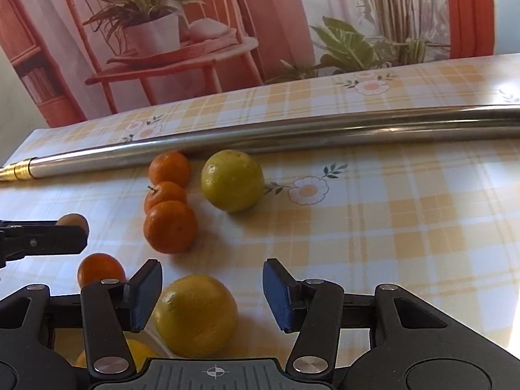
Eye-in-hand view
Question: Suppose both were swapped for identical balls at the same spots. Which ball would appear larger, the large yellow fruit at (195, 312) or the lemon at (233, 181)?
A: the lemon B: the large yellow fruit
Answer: B

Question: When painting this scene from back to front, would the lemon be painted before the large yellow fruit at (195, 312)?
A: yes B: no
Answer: A

